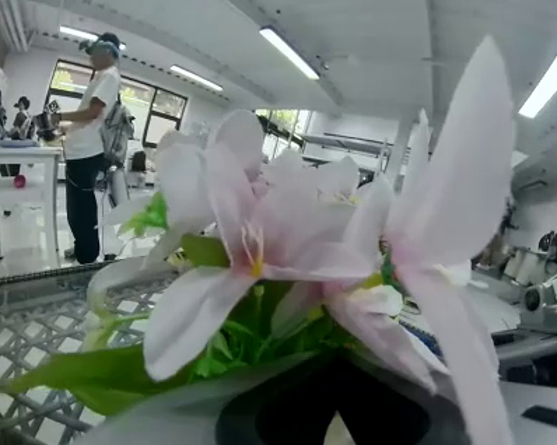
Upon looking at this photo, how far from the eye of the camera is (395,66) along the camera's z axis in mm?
2300

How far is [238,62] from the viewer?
3.588 meters

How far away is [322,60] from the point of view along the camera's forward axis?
286.4 cm

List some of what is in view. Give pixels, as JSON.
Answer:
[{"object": "pot", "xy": [330, 440]}]

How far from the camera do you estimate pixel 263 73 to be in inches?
151.12

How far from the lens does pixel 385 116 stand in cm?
348.8

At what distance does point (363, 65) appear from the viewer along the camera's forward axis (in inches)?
101.92

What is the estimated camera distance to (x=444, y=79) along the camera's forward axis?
2.015 meters

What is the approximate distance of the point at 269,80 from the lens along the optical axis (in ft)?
13.357
